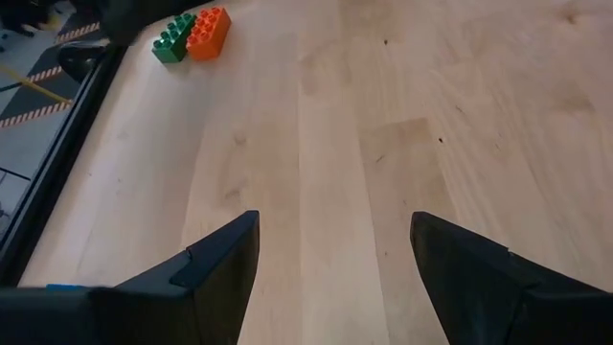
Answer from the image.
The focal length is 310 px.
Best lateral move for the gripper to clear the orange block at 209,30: right.
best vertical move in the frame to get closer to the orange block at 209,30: up
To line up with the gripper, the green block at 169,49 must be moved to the right in this image.
